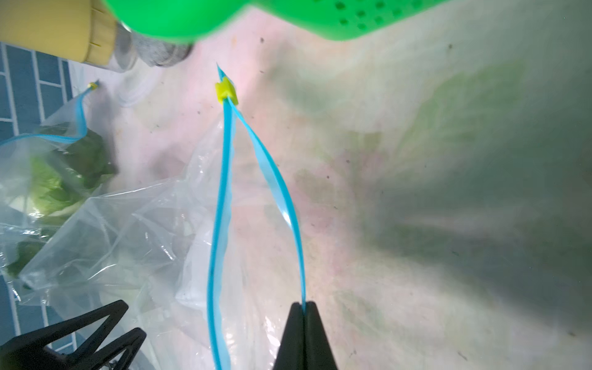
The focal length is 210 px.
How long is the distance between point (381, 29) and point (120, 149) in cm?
40.0

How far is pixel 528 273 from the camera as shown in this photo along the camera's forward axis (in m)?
0.084

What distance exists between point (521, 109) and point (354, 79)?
0.233 feet

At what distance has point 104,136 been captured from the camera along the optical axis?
0.376m

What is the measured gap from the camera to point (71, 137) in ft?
0.960

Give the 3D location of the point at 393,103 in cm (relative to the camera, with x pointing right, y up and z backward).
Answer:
(4.8, 4.2, -10.5)

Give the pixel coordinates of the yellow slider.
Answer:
(227, 91)

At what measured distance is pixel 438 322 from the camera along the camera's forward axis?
0.340ft

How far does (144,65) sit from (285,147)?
0.799ft

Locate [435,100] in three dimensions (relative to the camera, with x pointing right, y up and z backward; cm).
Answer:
(6.3, 3.9, -9.5)

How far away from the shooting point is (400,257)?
0.363 ft

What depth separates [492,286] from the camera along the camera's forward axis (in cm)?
9.0

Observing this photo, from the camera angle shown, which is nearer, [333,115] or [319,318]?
[319,318]

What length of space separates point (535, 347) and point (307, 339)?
9.5 cm

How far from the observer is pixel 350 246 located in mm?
126

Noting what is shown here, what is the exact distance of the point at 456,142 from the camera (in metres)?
0.093

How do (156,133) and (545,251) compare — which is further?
(156,133)

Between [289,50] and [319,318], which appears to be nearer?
[319,318]
